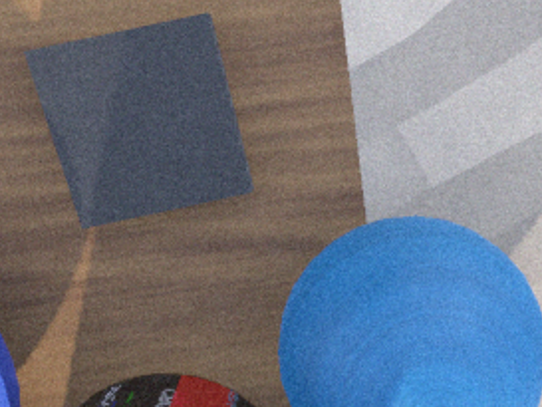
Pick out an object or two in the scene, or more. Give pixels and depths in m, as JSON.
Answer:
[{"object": "ball", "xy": [413, 352], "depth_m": 0.121}, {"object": "tile", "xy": [141, 120], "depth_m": 0.171}]

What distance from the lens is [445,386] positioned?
11.9cm

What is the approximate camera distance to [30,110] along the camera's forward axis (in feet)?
0.59

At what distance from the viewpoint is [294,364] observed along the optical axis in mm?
138

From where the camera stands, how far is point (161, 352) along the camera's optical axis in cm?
19.2

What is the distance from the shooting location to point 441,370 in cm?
11.9

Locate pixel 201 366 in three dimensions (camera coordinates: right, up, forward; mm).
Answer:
(-21, -50, 192)

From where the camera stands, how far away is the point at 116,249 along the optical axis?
0.610ft

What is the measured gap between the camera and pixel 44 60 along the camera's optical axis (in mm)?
169

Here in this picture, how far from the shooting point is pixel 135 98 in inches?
6.68
